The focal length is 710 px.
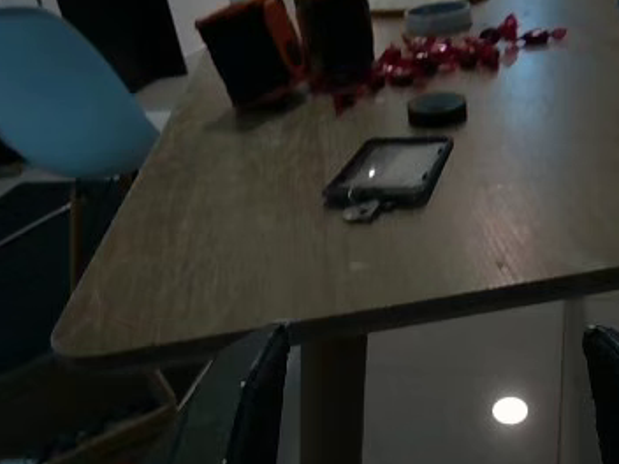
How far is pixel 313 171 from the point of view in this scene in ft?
1.683

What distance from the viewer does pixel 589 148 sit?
0.457 meters

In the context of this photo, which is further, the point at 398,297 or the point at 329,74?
the point at 329,74

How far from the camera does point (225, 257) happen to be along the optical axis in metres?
0.419

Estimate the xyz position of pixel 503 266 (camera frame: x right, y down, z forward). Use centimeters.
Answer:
(9.9, 1.7, 34.8)

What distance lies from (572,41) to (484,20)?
6.37 inches

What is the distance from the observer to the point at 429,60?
683mm

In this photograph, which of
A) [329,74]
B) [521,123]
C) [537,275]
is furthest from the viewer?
[329,74]

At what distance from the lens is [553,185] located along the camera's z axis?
1.373 ft

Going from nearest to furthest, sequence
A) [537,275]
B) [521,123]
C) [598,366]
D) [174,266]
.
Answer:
1. [598,366]
2. [537,275]
3. [174,266]
4. [521,123]

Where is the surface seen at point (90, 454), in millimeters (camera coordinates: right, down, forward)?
(-351, 361, 1158)

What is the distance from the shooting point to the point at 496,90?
598mm

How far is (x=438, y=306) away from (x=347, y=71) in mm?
422

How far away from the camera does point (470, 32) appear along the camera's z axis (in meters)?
0.797

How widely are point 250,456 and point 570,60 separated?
63.5 centimetres

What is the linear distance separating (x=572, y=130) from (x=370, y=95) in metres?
0.218

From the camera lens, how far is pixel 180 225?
18.52 inches

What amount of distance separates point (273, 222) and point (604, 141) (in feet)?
0.752

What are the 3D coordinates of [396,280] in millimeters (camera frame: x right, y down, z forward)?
(45, 25, 358)

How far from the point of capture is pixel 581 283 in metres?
0.328

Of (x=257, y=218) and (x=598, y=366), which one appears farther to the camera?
(x=257, y=218)

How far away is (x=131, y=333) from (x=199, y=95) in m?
0.435

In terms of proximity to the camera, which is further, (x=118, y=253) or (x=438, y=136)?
(x=438, y=136)
